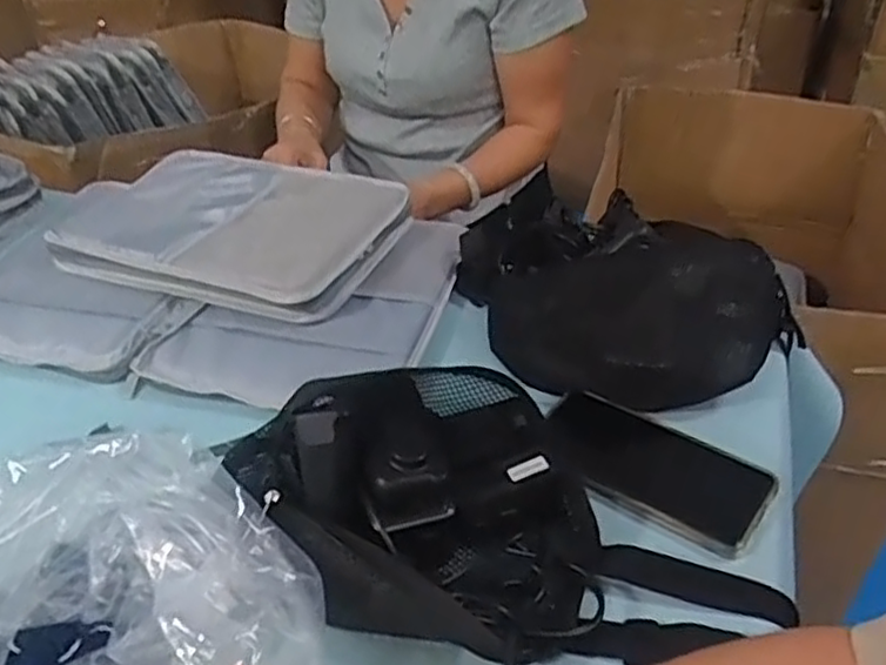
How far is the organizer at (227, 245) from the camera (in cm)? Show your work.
Endpoints: (77, 195), (394, 245)
Real size ≈ 32.8 cm
Size in pixels = √((394 - 77)² + (245 - 195)²) = 321 px
Focal length ≈ 770 px
Depth = focal length · real size / size in pixels = 770 · 32.8 / 321 = 78.7 cm
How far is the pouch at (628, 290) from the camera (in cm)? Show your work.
Endpoints: (459, 245), (802, 346)
Real size ≈ 29.6 cm
Size in pixels = √((802 - 459)² + (346 - 245)²) = 358 px
Depth = focal length · real size / size in pixels = 770 · 29.6 / 358 = 63.7 cm
